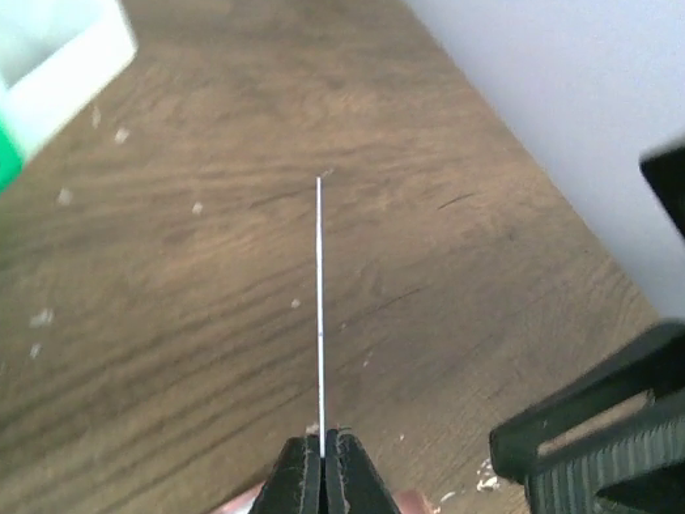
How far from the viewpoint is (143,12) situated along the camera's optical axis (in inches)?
15.63

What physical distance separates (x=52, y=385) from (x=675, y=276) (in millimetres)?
653

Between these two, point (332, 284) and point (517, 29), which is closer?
point (332, 284)

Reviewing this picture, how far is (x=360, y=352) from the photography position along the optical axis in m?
0.325

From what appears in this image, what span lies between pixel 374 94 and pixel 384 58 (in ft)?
0.269

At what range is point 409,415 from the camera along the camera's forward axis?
0.319 meters

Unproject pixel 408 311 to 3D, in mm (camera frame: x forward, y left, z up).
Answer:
(370, -47, -40)

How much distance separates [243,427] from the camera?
25.7 cm

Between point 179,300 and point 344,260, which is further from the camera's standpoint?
point 344,260

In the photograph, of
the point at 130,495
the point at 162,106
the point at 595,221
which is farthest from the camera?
the point at 595,221

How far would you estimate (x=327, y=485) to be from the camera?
71mm

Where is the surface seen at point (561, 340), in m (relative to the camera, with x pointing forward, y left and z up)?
(0.455, -0.193, -0.074)

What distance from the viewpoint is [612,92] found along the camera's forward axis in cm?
60.9

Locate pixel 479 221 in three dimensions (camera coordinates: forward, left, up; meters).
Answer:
(0.489, -0.128, 0.033)

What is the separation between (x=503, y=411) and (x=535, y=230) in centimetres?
23.6

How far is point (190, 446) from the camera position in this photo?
0.237 m

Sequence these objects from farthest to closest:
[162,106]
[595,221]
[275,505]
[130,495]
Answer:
[595,221] → [162,106] → [130,495] → [275,505]

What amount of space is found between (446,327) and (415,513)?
5.54 inches

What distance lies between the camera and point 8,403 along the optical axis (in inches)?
8.12

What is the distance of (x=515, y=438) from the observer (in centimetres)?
15.7

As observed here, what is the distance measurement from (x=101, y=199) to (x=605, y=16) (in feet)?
1.915

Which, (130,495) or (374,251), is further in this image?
(374,251)

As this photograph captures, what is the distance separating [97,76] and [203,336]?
161 millimetres
